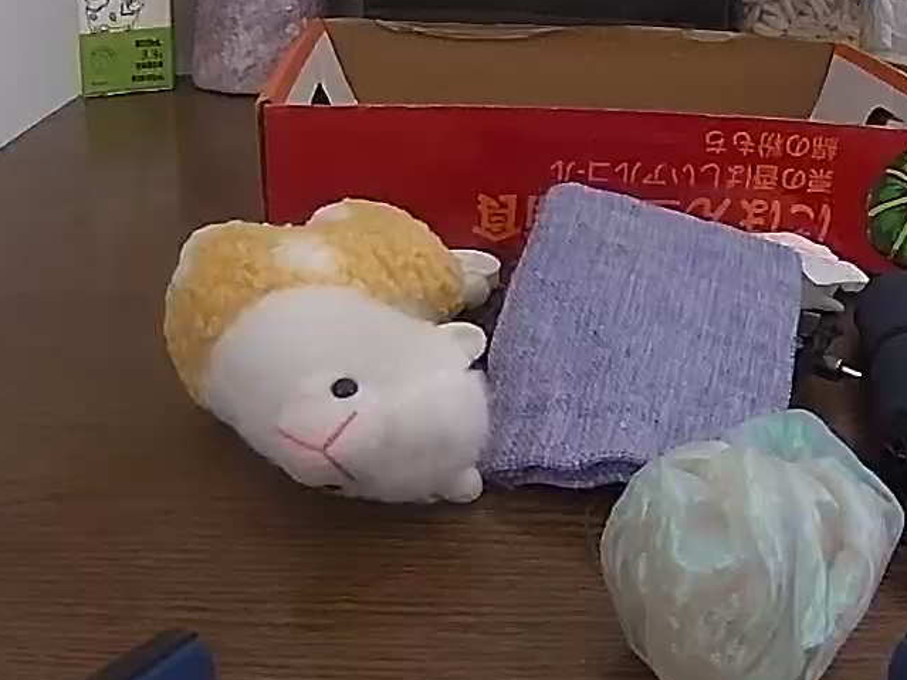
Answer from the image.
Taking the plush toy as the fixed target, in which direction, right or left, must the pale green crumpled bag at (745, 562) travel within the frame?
left
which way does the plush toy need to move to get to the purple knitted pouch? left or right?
right
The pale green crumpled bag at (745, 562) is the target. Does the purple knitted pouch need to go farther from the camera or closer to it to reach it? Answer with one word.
closer
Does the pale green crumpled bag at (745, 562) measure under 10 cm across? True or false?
True.
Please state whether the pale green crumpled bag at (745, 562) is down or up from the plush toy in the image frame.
down
